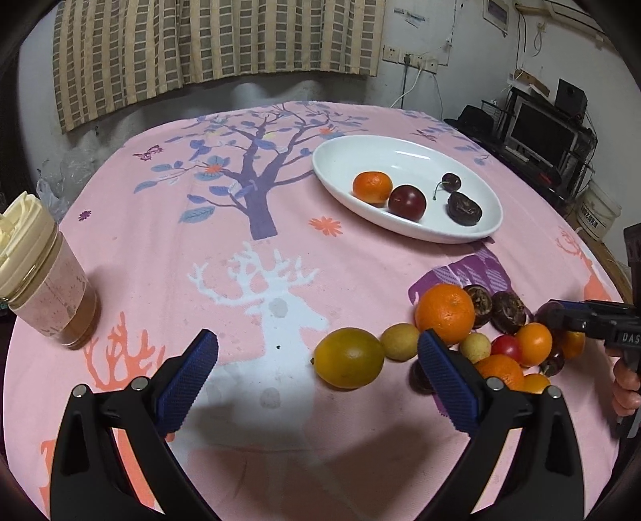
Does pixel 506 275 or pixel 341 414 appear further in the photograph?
pixel 506 275

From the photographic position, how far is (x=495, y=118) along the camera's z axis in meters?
0.992

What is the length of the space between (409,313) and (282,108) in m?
0.575

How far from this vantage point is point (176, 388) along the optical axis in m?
0.067

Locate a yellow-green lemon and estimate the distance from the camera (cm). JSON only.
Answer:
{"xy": [348, 362], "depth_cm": 12.4}

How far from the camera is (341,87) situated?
912 millimetres

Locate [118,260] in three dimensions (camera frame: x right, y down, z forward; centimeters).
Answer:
(-20.2, -0.4, 19.1)

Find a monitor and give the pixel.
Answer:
(541, 132)

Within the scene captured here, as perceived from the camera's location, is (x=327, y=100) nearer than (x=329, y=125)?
No

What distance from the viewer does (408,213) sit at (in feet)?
0.733

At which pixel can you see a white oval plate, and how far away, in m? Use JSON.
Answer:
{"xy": [340, 160], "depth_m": 0.326}

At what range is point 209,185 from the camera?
0.936 feet

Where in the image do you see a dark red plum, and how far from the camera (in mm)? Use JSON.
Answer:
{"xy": [406, 201], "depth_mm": 220}

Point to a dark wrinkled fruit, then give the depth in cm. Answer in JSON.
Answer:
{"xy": [464, 208], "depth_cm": 24.3}

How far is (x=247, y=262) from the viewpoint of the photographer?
0.204m

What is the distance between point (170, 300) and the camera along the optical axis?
0.560 feet

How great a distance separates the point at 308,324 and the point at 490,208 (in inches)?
10.85

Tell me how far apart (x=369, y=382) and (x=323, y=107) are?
642mm

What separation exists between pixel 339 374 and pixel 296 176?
25.5 centimetres

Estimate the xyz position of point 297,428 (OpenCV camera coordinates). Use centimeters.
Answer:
(-1.2, 9.6, 12.1)

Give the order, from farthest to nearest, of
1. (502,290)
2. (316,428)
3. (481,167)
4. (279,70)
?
(279,70) → (481,167) → (502,290) → (316,428)

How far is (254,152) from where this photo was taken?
35.1cm

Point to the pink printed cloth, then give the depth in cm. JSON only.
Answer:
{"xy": [260, 280], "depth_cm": 19.2}
